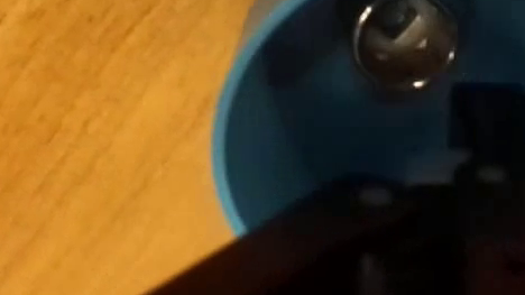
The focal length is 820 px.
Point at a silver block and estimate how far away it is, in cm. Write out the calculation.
Location: (406, 40)
Edges: (353, 41), (457, 41)
Span in the image = 457 - 353 = 104 px
True span ≈ 2.7 cm
Depth = focal length * true span / span in the image = 820 * 2.7 / 104 = 21.3 cm
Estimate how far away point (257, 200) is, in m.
0.152
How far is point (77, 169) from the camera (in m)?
0.233
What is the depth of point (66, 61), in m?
0.220
